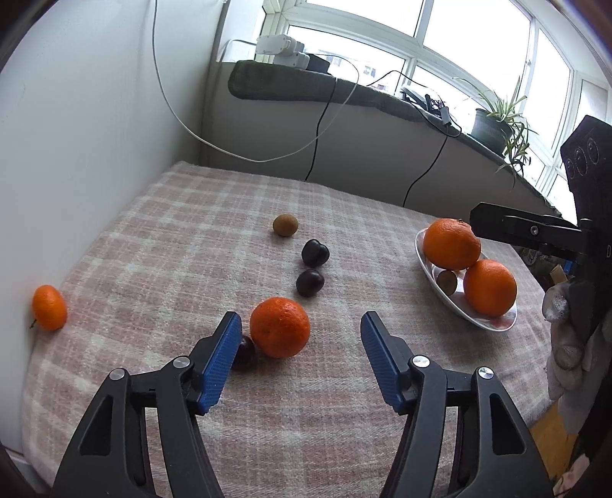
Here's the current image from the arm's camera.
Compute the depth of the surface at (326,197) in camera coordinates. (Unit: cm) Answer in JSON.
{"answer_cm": 34.9}
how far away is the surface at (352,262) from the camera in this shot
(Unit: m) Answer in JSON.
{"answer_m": 0.253}
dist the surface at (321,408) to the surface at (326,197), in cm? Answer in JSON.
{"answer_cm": 28.9}
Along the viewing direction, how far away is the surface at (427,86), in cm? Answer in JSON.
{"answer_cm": 91.3}
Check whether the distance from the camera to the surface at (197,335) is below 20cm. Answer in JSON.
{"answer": true}
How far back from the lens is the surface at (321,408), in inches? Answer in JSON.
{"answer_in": 5.1}
